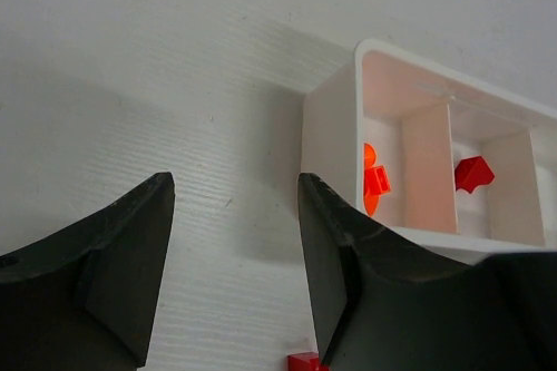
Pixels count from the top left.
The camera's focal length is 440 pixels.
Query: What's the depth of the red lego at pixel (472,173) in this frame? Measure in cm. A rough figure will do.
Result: 30 cm
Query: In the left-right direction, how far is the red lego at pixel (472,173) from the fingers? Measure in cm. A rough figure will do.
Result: 15 cm to the right
